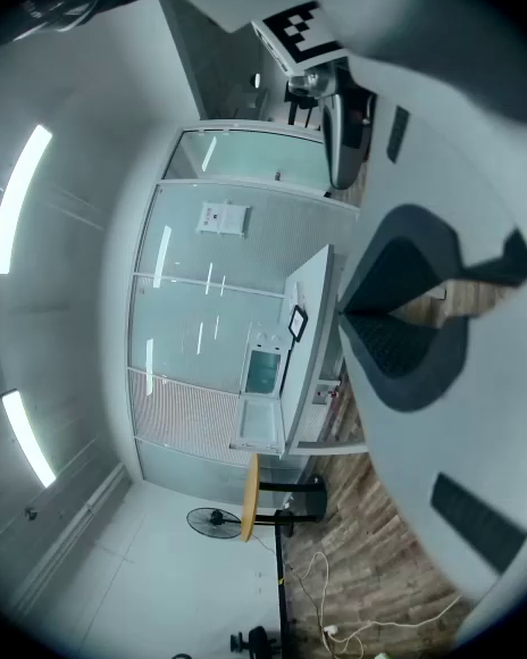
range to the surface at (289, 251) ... 1.54 m
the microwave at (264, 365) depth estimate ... 1.01 m
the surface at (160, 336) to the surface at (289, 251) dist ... 1.57 m
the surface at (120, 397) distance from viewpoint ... 1.73 m
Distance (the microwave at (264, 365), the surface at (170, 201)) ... 1.89 m
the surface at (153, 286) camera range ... 1.54 m
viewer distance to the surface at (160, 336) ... 1.62 m
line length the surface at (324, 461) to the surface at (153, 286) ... 2.61 m
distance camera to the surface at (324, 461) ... 1.60 m
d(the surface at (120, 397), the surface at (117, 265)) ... 1.62 m
